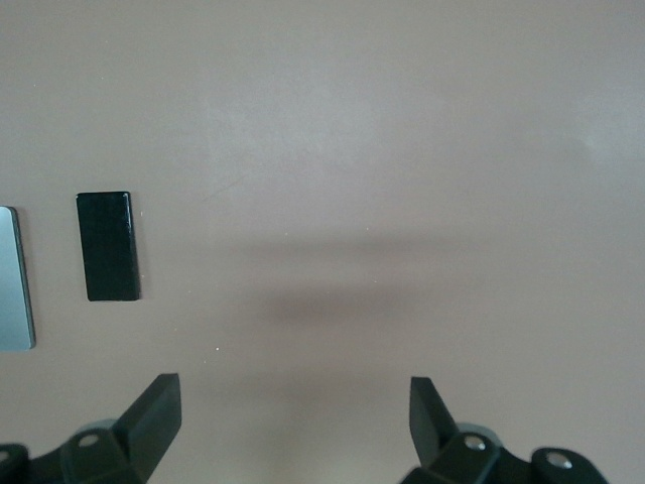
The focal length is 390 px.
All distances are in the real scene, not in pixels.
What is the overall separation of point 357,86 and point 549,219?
1.125 feet

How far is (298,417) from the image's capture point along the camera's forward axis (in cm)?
61.2

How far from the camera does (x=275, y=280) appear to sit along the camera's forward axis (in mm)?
575

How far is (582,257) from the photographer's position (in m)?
0.585

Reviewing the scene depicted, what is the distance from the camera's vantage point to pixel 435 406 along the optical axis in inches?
4.82

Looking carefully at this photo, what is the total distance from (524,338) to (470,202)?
0.765 ft

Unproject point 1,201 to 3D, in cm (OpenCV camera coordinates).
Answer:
(-45.6, -6.0, 54.4)

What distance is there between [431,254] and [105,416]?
0.561 meters

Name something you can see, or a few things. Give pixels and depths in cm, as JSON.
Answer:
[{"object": "phone", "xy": [109, 247], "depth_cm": 55.5}]

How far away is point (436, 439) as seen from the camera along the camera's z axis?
0.373ft

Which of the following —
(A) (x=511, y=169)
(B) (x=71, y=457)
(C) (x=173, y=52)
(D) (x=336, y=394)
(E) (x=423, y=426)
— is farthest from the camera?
(D) (x=336, y=394)

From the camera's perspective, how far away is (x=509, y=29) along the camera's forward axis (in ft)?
1.737

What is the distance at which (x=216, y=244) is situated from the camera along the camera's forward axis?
564 mm

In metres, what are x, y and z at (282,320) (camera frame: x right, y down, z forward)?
(-0.064, 0.115, 0.585)

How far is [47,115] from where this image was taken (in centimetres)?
52.8

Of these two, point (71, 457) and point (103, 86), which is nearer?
point (71, 457)

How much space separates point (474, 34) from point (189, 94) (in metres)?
0.397

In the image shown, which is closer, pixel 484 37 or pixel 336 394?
pixel 484 37
